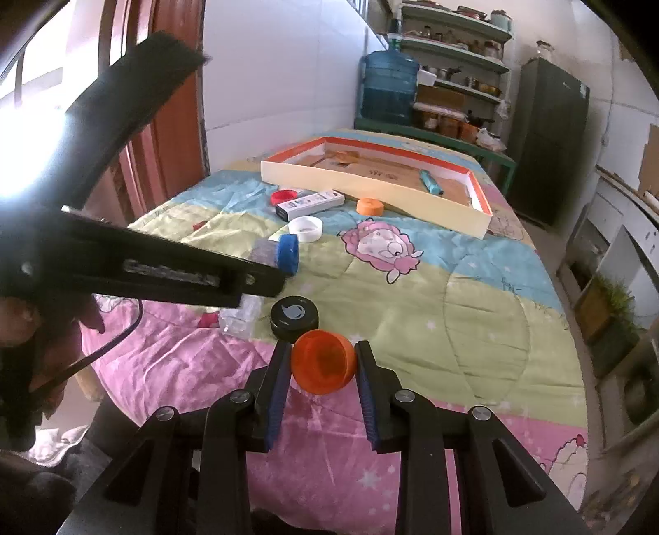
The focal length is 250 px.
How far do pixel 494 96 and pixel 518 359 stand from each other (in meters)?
2.33

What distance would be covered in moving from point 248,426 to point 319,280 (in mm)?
132

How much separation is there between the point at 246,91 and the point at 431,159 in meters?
0.37

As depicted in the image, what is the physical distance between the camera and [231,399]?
0.242 feet

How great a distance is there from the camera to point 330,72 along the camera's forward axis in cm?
62.2

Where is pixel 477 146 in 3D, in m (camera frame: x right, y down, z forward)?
(0.721, -0.641, 0.915)

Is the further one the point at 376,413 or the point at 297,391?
the point at 297,391

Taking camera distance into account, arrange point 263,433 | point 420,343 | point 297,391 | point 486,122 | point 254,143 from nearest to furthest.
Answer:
point 263,433, point 297,391, point 420,343, point 254,143, point 486,122

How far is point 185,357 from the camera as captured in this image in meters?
0.13

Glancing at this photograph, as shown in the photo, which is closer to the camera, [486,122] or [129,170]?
[129,170]

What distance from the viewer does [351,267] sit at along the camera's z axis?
0.664 ft

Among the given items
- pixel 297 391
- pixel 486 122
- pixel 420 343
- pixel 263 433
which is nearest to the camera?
pixel 263 433

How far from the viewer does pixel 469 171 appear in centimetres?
38.5

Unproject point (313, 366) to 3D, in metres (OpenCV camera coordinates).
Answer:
(-0.005, 0.038, 0.112)

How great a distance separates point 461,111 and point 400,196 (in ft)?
3.87

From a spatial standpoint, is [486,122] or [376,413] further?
[486,122]

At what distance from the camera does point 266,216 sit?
0.25m

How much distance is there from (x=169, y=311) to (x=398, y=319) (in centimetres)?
16.2

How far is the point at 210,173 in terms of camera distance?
1.194ft

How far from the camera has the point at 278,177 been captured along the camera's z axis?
31.2 cm

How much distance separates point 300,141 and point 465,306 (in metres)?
0.60

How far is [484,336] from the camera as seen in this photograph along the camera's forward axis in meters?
0.15

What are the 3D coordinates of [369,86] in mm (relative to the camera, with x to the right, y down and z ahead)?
(214, -943, 947)
